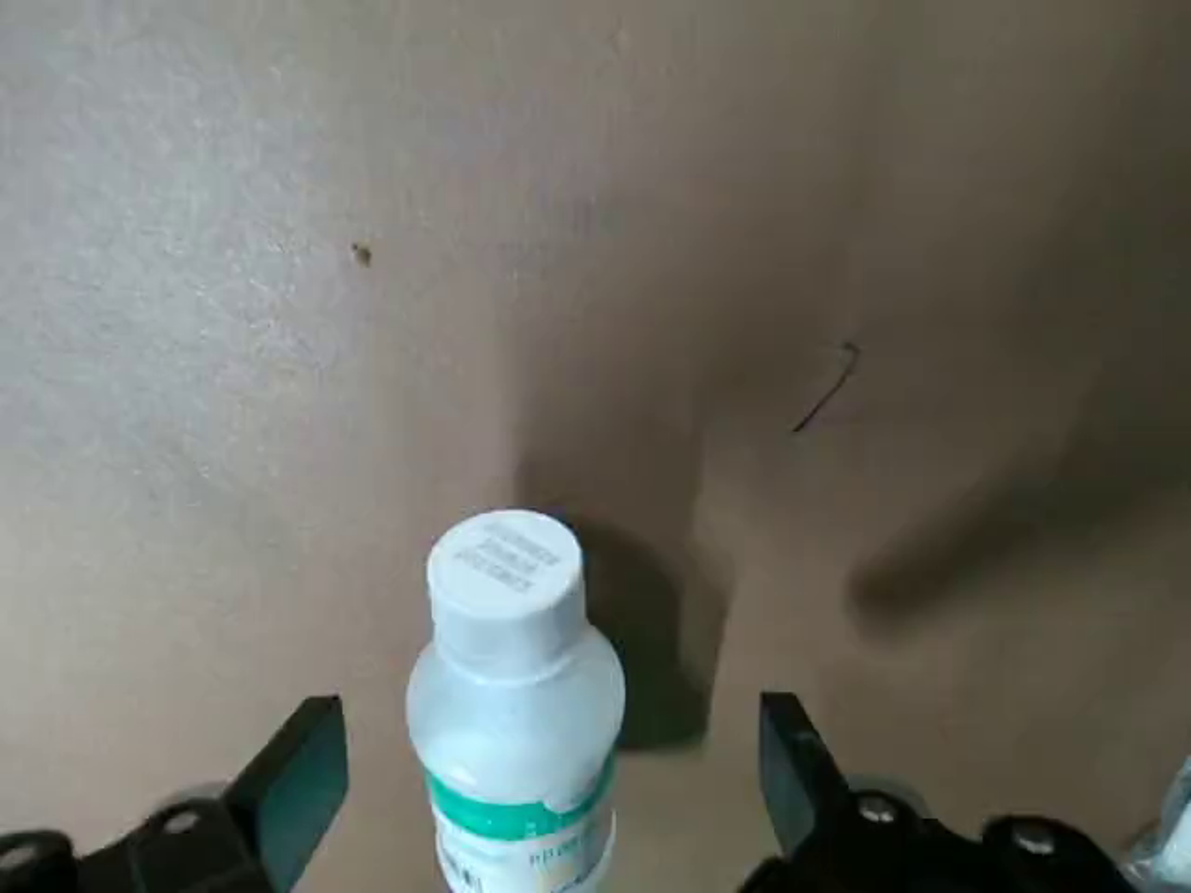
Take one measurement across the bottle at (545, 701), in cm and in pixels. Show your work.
True size ~ 4.4 cm
Edges: (406, 701), (624, 701)
Size in pixels = 624 - 406 = 218 px
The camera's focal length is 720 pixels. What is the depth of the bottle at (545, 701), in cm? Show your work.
Depth = focal length * true size / size in pixels = 720 * 4.4 / 218 = 14.5 cm
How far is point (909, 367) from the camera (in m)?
0.124
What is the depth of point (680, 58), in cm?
10.1
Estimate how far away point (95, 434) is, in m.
0.152
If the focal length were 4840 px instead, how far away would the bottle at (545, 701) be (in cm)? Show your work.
Depth = focal length * true size / size in pixels = 4840 * 4.4 / 218 = 97.7 cm
